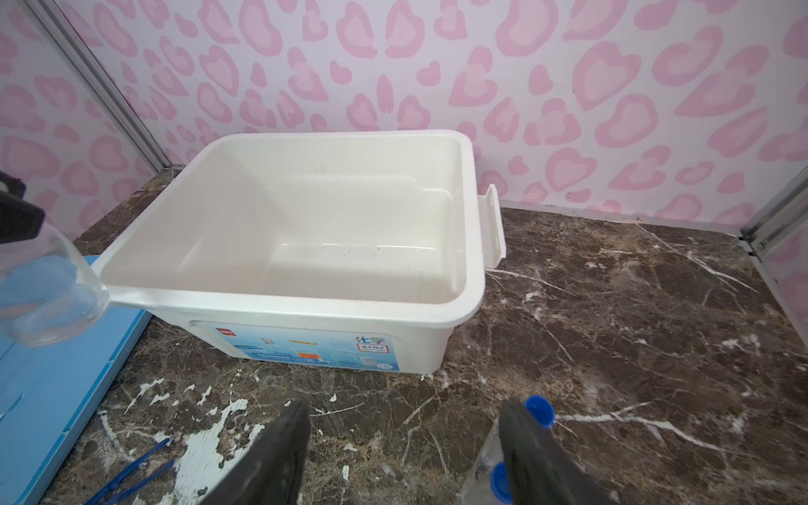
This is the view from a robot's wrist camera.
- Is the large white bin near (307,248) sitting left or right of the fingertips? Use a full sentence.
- Relative to my fingers, the large white bin near (307,248) is on my left.
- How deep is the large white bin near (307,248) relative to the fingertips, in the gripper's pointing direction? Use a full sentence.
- Ignoring sideways offset, the large white bin near (307,248) is ahead of the fingertips along the gripper's axis by 357 mm.
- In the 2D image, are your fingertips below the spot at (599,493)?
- No.
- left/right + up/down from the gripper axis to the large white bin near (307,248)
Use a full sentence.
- The alignment correction needed for the large white bin near (307,248) in the end effector's frame is 149 mm left and 114 mm down.
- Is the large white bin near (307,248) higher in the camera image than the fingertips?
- Yes.
